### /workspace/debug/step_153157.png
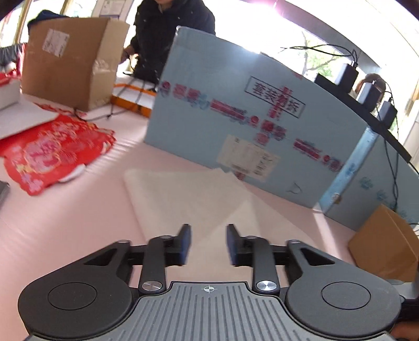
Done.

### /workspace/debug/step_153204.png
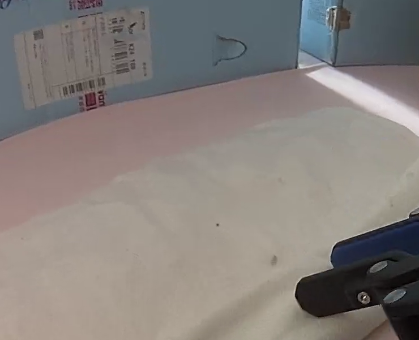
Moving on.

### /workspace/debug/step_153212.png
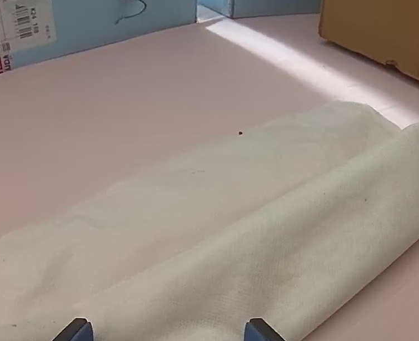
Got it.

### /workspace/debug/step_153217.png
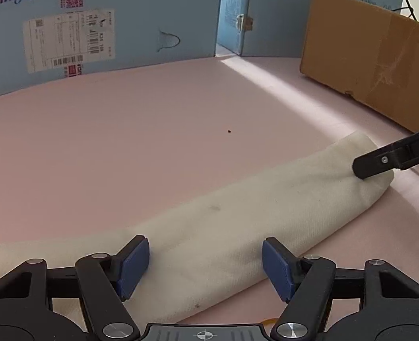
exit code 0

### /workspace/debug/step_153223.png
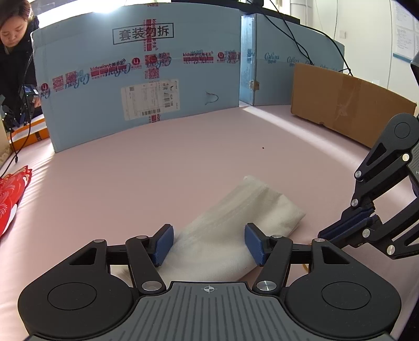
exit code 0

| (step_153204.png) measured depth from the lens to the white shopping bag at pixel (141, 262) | 0.211 m |
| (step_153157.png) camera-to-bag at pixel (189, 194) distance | 0.355 m |
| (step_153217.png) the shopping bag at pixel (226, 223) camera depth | 0.165 m |
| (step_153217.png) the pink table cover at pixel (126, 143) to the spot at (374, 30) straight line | 0.329 m |
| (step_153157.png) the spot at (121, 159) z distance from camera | 0.361 m |
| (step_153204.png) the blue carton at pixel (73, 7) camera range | 0.353 m |
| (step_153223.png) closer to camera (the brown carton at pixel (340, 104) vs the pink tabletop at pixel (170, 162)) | the pink tabletop |
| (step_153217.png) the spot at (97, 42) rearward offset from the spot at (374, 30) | 0.054 m |
